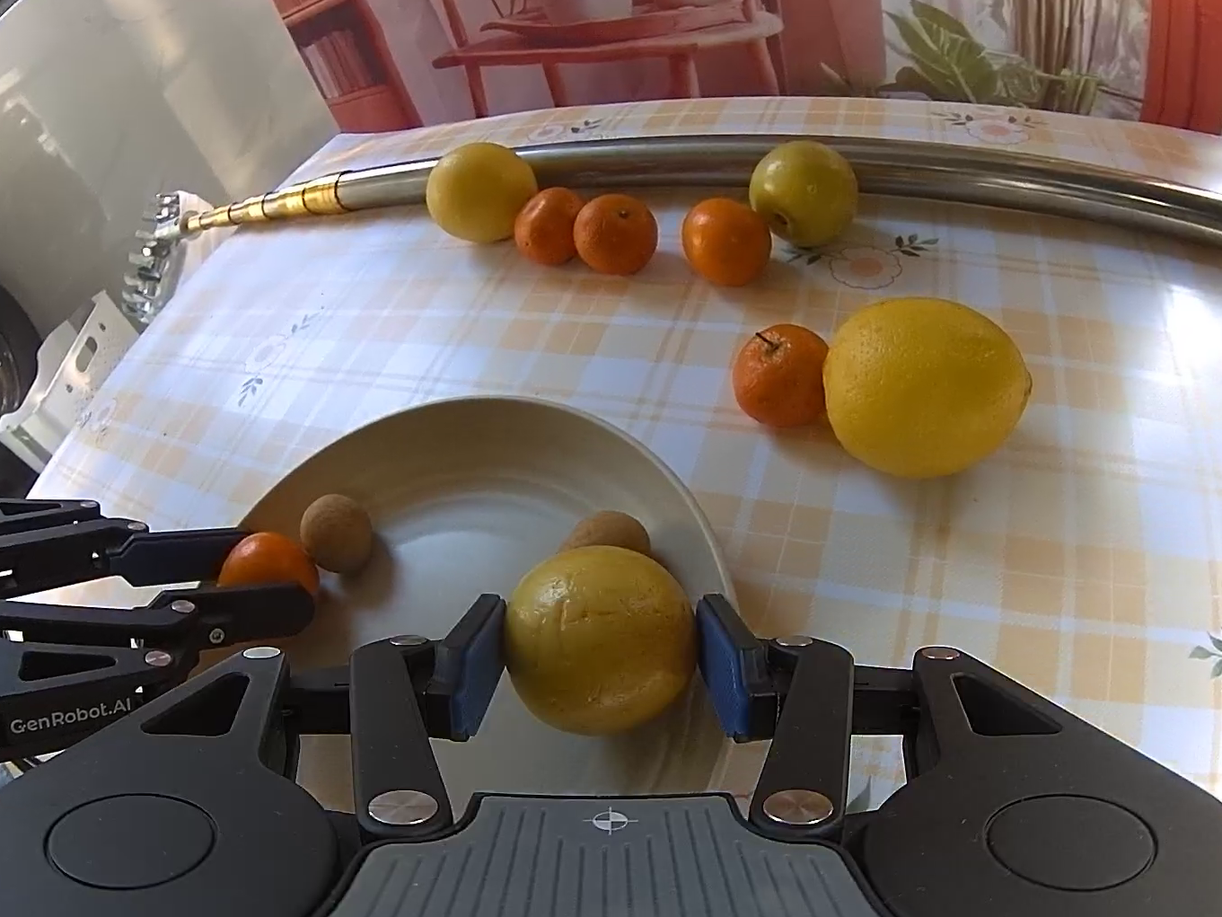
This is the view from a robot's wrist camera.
Q1. How much is the width of the yellow-green fruit located at (602, 639)? Tell me briefly.
A1. About 4 centimeters, judging by the image.

Q2. Checking: how far is the yellow-green fruit located at (602, 639) from my camera right now? Answer in a sentence.
A2. It's roughly 12 centimeters from the lens.

